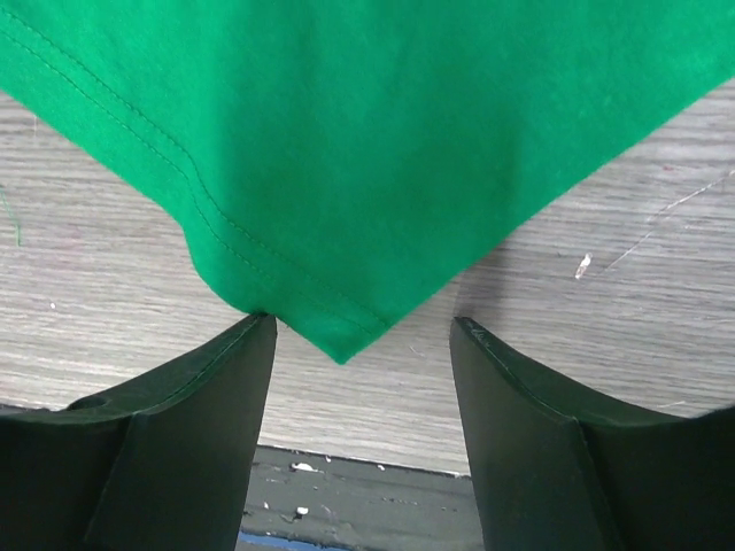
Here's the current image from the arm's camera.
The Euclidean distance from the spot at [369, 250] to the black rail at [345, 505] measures 12.5 cm.
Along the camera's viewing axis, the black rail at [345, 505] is 19.8 cm out.
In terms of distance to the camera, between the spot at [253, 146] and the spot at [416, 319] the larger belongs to the spot at [416, 319].
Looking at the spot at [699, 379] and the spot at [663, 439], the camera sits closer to the spot at [663, 439].
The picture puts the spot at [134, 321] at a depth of 17.2 cm.
